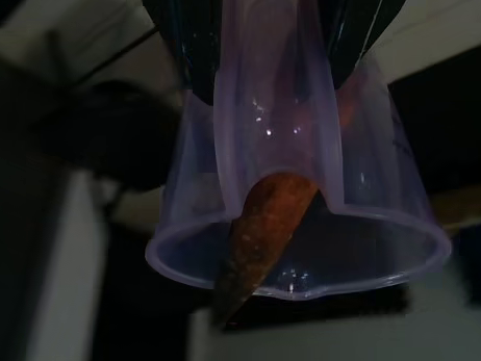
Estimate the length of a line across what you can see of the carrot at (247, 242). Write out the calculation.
Real size: about 1.7 cm
Edge pixels: (230, 233), (278, 260)
Size in the image = sqrt((278 - 230)^2 + (260 - 233)^2) = 55 px
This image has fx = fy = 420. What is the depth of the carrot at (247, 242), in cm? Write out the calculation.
Distance from the camera = focal length * real size / size in the image = 420 * 1.7 / 55 = 13.0 cm
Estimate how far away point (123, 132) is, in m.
0.906
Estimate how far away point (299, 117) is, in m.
0.084
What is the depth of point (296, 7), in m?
0.091
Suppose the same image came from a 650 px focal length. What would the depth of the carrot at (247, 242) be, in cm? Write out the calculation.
Distance from the camera = focal length * real size / size in the image = 650 * 1.7 / 55 = 20.1 cm
